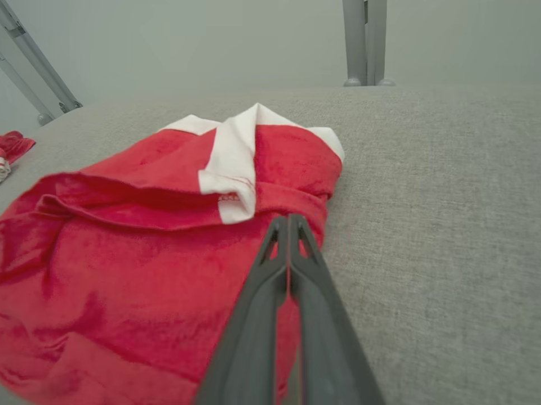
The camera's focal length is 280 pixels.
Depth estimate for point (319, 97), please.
Roughly 297 mm
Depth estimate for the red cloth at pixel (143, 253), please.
Roughly 128 mm
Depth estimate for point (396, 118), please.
Roughly 228 mm
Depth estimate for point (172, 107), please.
Roughly 363 mm
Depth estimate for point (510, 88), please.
Roughly 229 mm
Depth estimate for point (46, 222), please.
Roughly 138 mm
